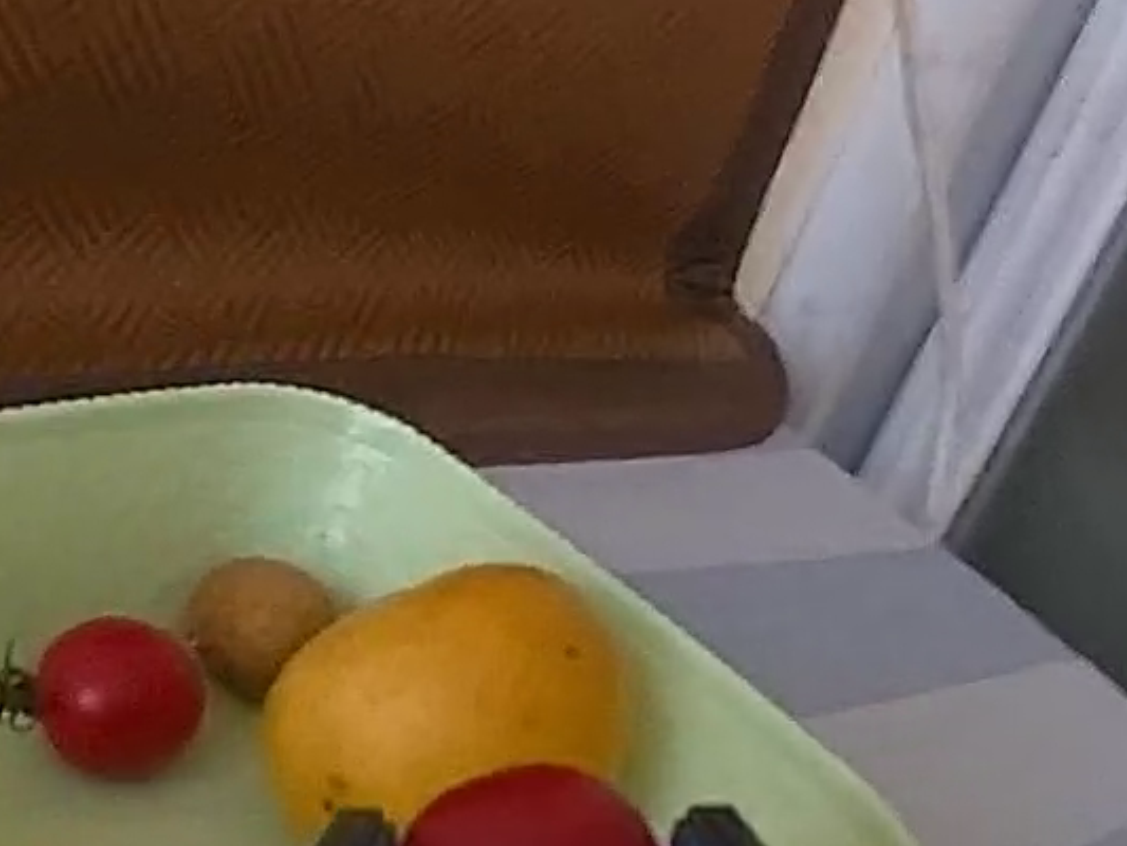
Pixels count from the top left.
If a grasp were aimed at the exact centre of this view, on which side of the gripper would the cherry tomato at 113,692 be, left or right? left
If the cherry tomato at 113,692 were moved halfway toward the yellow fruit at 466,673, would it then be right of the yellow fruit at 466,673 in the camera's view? no
